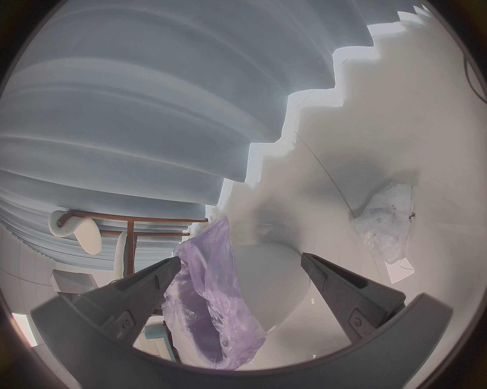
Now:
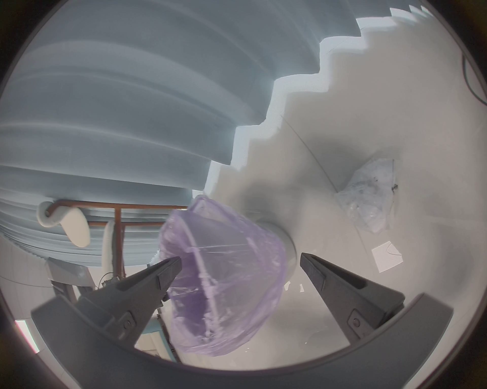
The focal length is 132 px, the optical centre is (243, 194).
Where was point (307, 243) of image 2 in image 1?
hidden
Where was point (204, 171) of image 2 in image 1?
[217, 187]
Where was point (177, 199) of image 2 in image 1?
[190, 213]
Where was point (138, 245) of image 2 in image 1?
[149, 253]
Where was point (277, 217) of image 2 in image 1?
[291, 238]
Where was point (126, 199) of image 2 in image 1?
[139, 212]
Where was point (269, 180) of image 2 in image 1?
[283, 199]
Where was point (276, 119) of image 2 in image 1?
[290, 135]
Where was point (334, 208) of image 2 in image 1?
[349, 232]
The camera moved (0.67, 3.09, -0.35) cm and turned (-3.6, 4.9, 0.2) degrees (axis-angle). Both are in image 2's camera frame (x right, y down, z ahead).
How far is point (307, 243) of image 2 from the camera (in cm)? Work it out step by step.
In image 1: hidden, so can't triangulate
Depth by eye: about 26.9 cm
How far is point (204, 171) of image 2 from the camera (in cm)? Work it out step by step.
In image 1: (217, 187)
Lens distortion: small
Without the rotation = (217, 187) rotated by (3.6, -4.9, -0.2) degrees = (205, 179)
Shift in y = 179 - 171 = 8 px, too small to triangulate
Depth by eye: about 55.4 cm
